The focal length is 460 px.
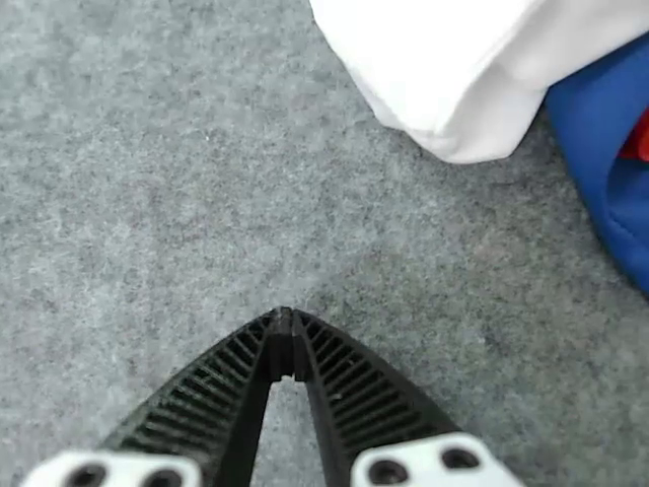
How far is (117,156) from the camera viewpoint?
145mm

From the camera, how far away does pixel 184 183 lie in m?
0.141

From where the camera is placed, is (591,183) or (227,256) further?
(227,256)

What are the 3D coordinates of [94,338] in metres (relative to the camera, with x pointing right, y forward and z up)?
(-0.067, 0.142, -0.030)

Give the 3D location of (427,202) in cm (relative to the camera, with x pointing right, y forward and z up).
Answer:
(3.2, 13.0, 1.1)

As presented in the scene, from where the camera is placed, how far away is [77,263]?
145mm

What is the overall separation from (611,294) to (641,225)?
19mm

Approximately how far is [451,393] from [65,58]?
158 millimetres

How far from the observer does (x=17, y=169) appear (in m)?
0.151

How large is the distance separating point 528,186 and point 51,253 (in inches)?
5.68

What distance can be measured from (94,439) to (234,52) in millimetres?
125

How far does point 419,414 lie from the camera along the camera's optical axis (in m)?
0.087

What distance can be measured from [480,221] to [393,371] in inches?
2.10

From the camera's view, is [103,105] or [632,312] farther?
[103,105]

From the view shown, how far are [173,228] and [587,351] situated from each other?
12.0 cm

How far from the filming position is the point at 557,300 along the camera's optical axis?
0.405 ft

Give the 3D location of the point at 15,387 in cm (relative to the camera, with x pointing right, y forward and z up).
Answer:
(-9.4, 14.5, -4.6)

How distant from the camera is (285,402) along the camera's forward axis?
13.2 cm

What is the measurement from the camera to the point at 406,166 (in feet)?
0.432

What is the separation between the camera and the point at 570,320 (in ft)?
0.402

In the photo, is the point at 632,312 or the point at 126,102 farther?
the point at 126,102
